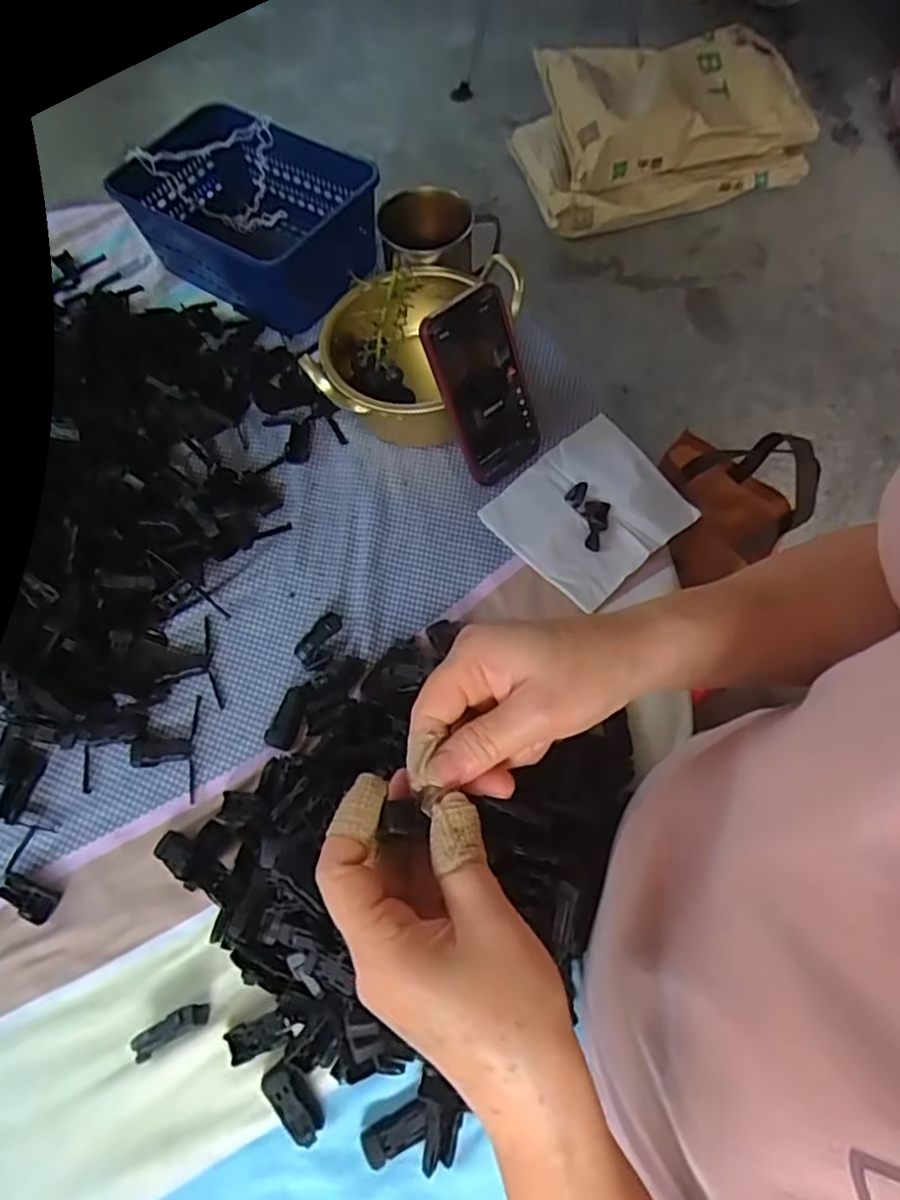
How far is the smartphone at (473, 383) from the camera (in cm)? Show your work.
Edge pixels: (454, 301), (517, 470)
Physical span parallel to the image plane ≈ 15.4 cm
Span in pixels = √((517 - 454)² + (470 - 301)²) = 180 px
Focal length ≈ 660 px
Depth = focal length × physical span / span in pixels = 660 × 15.4 / 180 = 56.5 cm
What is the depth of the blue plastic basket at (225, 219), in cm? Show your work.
Edge pixels: (138, 148), (372, 272)
Physical span parallel to the image plane ≈ 28.5 cm
Span in pixels = √((372 - 138)² + (272 - 148)²) = 265 px
Depth = focal length × physical span / span in pixels = 660 × 28.5 / 265 = 71.0 cm
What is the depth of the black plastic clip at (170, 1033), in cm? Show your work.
Edge pixels: (132, 1053), (210, 1005)
Physical span parallel to the image plane ≈ 6.0 cm
Span in pixels = √((210 - 132)² + (1053 - 1005)²) = 92 px
Depth = focal length × physical span / span in pixels = 660 × 6.0 / 92 = 43.0 cm
